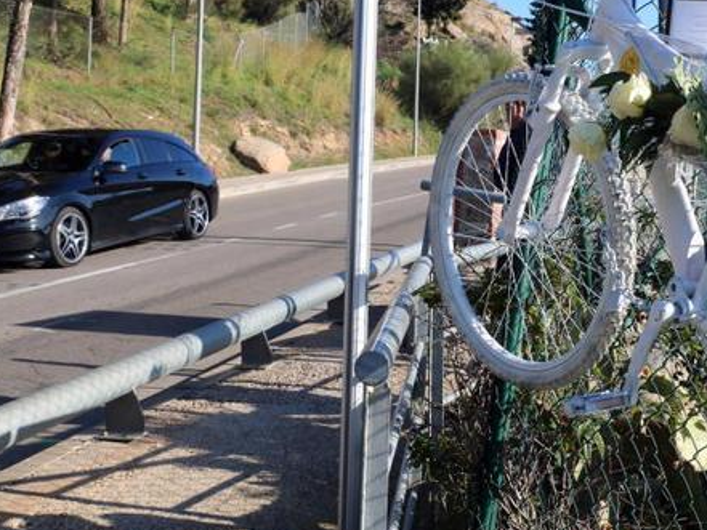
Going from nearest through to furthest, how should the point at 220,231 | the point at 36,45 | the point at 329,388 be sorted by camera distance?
the point at 329,388 < the point at 220,231 < the point at 36,45

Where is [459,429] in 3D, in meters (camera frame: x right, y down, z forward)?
(0.35, 0.54, 3.76)

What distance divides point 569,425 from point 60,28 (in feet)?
105

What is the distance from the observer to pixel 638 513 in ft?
9.85

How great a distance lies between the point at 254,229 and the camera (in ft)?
64.6

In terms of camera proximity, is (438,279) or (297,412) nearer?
(438,279)

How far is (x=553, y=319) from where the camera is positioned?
303 centimetres

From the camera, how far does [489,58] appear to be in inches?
1890

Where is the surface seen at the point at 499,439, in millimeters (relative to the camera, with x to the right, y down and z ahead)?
(402, 483, 3143)

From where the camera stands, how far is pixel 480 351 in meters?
3.06

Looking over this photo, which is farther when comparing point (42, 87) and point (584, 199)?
point (42, 87)

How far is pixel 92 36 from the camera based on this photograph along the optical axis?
34551 millimetres

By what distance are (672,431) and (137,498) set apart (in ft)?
6.72

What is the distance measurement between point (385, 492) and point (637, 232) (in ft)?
2.79

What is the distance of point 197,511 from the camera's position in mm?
4010

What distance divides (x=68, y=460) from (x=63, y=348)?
5.17 meters

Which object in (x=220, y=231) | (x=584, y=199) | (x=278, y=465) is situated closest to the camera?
(x=584, y=199)

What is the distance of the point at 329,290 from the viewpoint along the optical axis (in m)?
4.97

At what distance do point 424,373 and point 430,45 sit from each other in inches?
1908

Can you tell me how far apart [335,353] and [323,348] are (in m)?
0.26

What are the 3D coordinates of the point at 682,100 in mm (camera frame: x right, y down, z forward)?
(613, -310, 2088)

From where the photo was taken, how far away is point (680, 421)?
2815 mm

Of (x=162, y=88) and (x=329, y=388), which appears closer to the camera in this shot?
(x=329, y=388)
